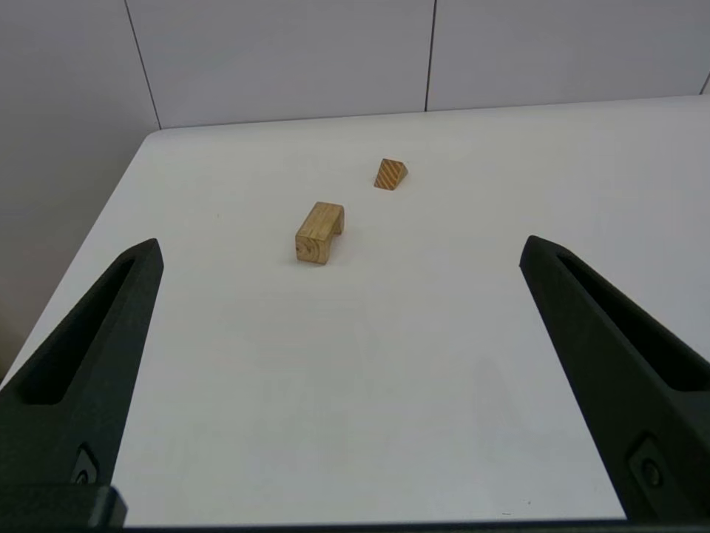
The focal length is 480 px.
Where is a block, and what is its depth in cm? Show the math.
Pixel: (322, 226)
Endpoints: (305, 261), (333, 204)
Apparent size = √((333 - 305)² + (261 - 204)²) = 64 px
True size ≈ 6.3 cm
Distance from the camera = focal length · true size / apparent size = 480 · 6.3 / 64 = 47.2 cm
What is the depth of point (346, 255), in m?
0.463
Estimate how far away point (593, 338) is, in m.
0.094
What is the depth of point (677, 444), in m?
0.072
